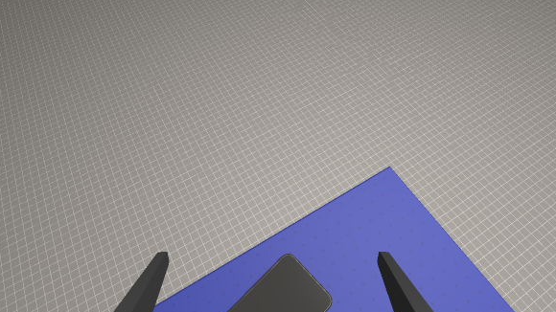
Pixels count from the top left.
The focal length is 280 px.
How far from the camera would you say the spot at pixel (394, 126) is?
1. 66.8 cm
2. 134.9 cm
2
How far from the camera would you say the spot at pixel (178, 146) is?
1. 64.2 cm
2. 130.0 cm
2
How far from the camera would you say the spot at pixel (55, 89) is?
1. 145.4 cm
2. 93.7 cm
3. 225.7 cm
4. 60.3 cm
1
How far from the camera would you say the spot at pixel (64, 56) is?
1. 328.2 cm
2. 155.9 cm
2
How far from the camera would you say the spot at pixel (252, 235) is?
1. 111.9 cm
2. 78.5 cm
1
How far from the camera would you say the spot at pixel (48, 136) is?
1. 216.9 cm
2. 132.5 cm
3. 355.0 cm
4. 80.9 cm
2
